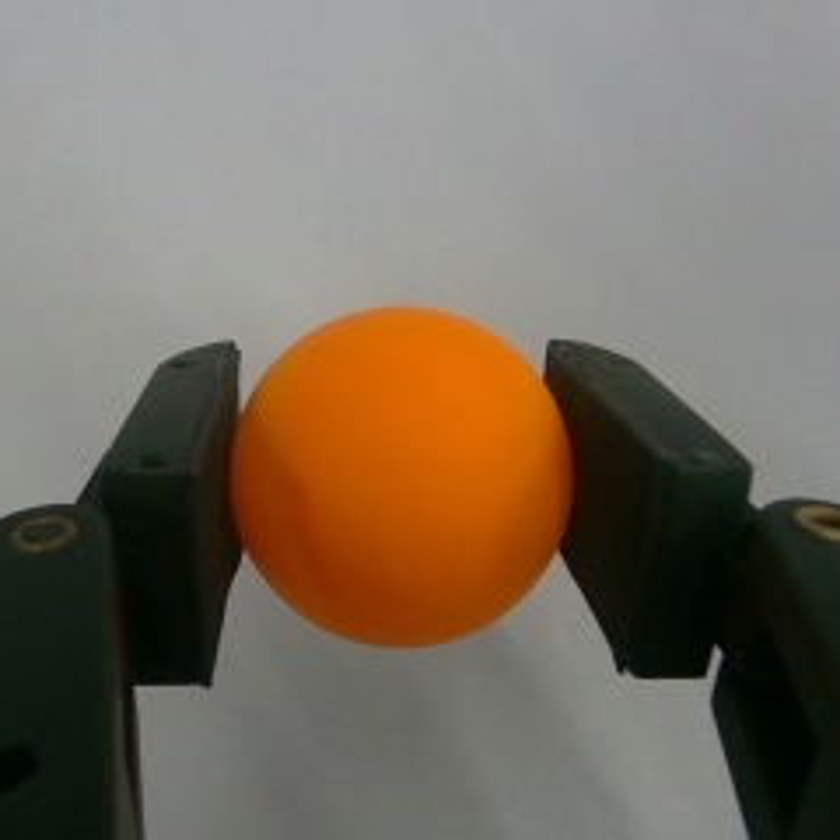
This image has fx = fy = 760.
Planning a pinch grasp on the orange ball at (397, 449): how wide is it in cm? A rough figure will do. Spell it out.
four centimetres
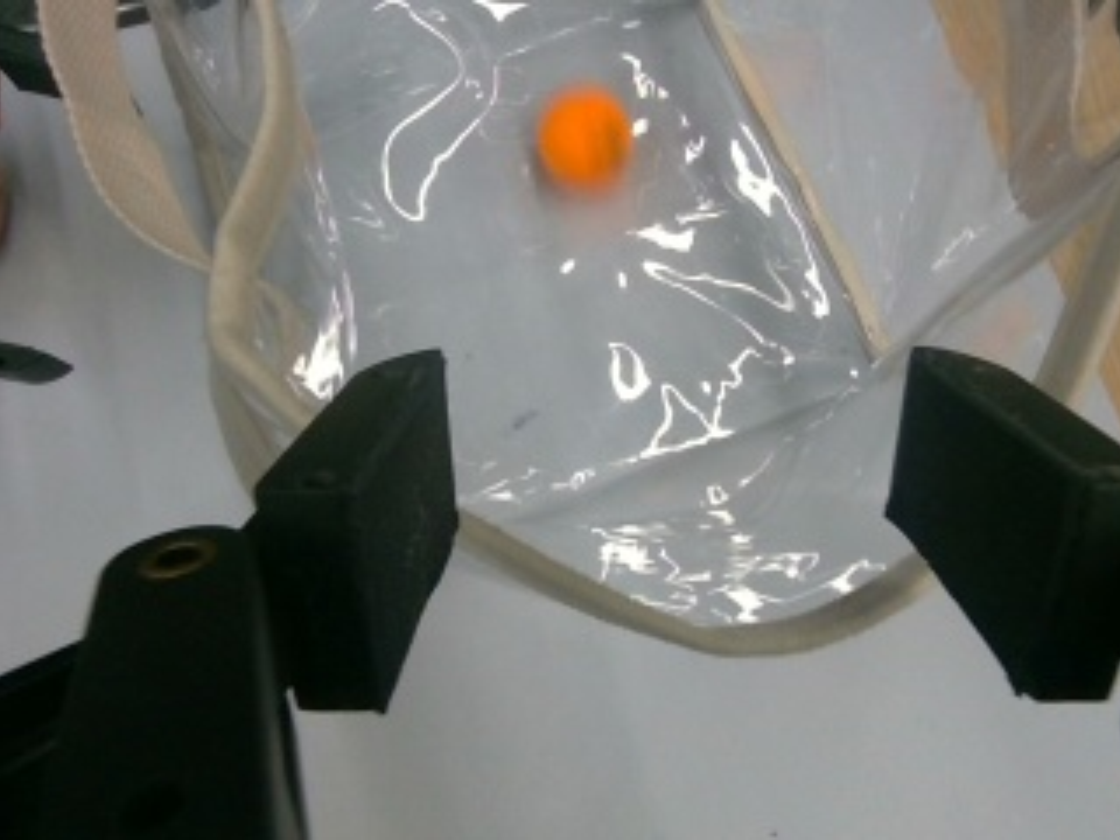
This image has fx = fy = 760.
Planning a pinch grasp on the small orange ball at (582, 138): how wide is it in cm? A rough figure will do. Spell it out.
four centimetres
